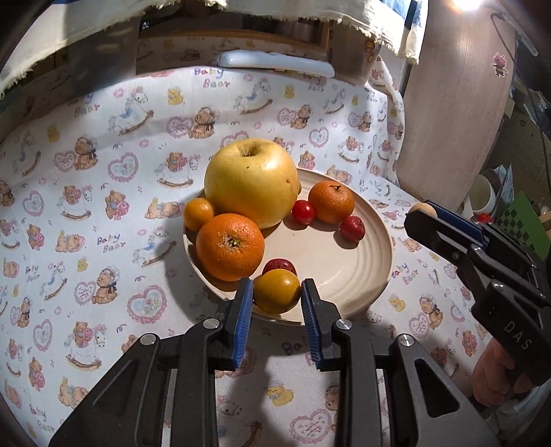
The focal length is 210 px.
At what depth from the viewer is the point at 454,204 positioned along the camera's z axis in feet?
0.945

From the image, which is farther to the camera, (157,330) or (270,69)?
(270,69)

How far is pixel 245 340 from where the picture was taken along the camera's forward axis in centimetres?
8.1

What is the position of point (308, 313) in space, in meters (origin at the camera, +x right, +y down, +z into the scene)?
(0.016, 0.040, 0.093)

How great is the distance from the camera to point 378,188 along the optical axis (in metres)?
0.374

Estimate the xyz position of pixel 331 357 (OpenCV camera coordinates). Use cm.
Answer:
(2.1, 4.7, 6.5)

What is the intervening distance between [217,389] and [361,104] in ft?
1.310

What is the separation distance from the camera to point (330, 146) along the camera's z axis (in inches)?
11.94

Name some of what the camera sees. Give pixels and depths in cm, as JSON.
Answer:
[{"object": "plate", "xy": [375, 241], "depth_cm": 20.0}, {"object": "yellow-orange fruit", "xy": [277, 291], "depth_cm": 11.6}]

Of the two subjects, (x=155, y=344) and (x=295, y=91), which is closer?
(x=155, y=344)

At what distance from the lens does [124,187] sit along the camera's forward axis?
18.7 centimetres

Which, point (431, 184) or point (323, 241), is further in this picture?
point (431, 184)

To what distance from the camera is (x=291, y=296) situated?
4.57 inches

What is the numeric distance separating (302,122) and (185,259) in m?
0.226

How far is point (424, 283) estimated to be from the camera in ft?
0.605

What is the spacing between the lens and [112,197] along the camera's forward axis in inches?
7.21

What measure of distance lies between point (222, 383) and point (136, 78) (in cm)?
26.0

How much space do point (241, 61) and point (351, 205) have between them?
191mm
